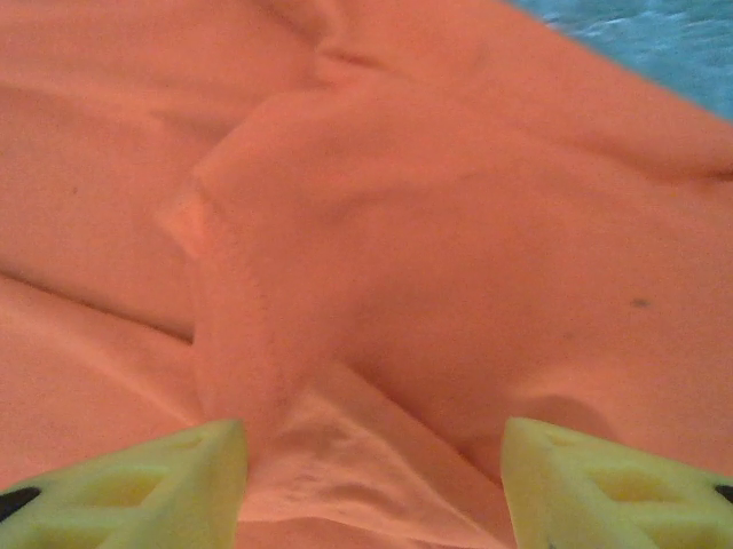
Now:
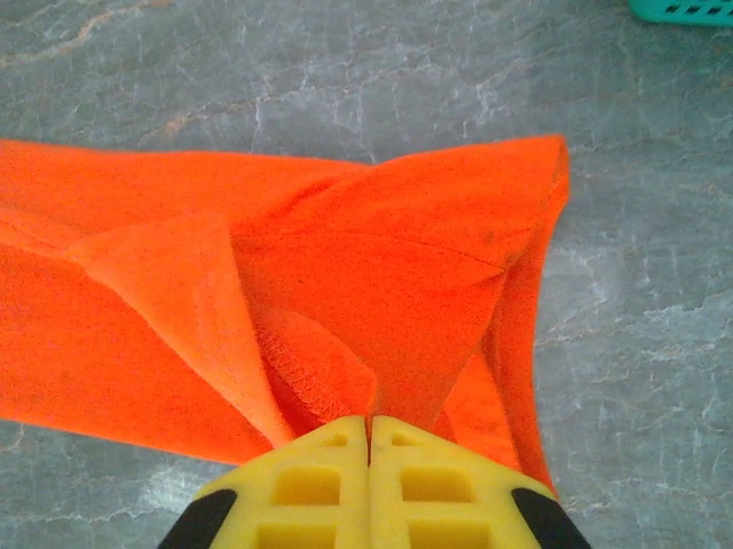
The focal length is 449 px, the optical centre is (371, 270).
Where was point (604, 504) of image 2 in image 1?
out of view
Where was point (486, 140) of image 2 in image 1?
out of view
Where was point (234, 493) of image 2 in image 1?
on the gripper
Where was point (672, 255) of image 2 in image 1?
out of view
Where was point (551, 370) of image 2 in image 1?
out of view
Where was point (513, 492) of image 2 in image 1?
on the gripper
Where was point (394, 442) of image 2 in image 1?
on the gripper
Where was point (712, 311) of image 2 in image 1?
out of view
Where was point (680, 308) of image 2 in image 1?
out of view
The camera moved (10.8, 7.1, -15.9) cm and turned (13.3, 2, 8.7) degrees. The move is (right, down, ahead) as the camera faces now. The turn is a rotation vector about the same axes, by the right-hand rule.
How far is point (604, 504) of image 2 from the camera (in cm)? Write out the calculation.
Same point in image 1: out of view, so can't triangulate
Depth by eye ≈ 23.4 cm
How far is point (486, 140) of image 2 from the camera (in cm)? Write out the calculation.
Same point in image 1: out of view, so can't triangulate
Depth by eye ≈ 27.3 cm
